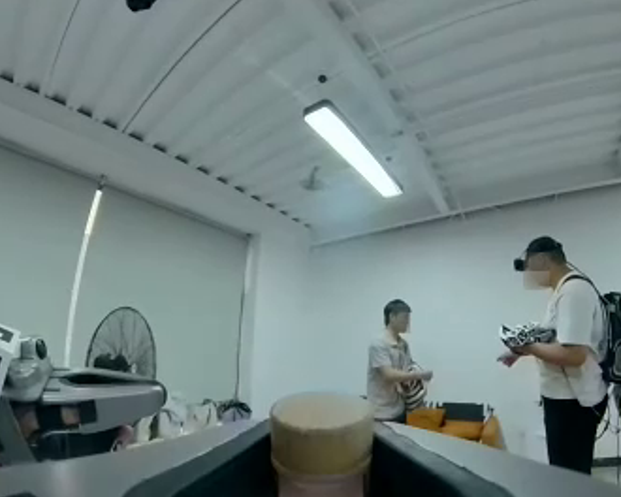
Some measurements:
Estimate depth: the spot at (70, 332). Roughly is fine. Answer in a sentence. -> It's about 1.9m away.
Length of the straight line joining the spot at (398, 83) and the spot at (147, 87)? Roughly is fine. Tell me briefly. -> Looks like 1.8m.
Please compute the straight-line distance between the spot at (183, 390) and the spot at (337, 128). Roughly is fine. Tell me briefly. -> 2.7m
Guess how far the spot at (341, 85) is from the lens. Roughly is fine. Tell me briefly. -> Around 1.9m.
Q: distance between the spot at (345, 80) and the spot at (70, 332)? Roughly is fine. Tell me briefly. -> Somewhere around 2.9m.
